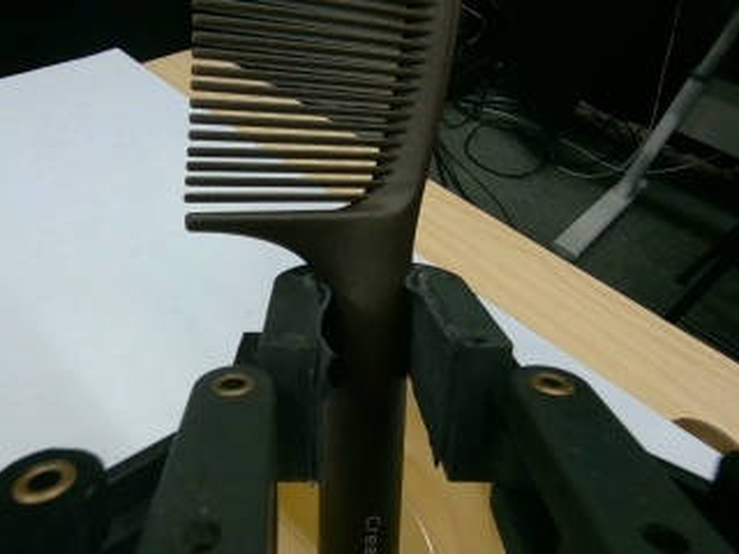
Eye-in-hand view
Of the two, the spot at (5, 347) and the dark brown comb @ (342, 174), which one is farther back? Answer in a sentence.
The spot at (5, 347) is further.
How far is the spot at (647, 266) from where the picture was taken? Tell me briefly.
139.6 cm from the camera.
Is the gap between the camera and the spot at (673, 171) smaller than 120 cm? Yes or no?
no
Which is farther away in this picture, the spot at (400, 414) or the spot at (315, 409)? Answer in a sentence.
The farther one is the spot at (400, 414).
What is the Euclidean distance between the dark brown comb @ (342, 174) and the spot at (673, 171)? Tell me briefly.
Looks like 194.8 cm.
